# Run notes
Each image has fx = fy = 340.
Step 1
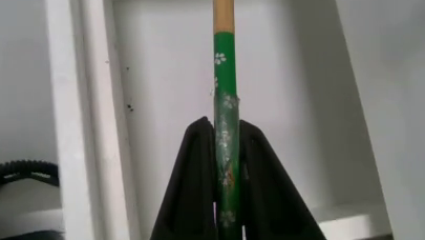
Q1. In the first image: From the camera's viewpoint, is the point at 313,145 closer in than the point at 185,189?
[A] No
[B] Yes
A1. A

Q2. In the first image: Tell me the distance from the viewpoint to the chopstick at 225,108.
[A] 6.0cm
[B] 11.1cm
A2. B

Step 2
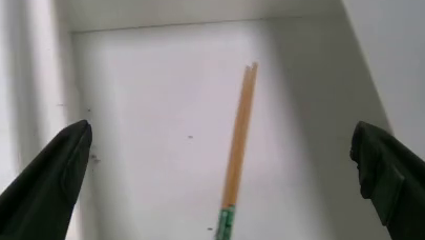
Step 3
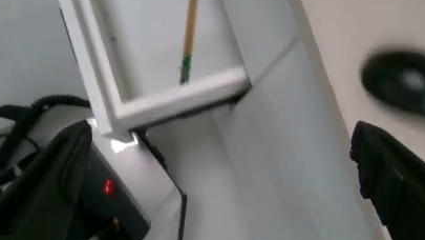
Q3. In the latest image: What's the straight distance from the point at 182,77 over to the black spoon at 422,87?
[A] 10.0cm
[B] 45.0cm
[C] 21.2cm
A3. B

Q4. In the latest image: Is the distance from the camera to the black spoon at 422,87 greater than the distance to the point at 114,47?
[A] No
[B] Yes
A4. A

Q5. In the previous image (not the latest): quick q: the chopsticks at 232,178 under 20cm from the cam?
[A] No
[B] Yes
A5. A

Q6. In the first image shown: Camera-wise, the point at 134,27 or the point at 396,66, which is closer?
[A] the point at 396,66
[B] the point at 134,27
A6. A

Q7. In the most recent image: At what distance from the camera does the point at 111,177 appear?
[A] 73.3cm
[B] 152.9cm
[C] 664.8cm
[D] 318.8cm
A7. A

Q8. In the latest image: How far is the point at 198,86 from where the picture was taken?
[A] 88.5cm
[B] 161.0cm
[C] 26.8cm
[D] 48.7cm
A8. D

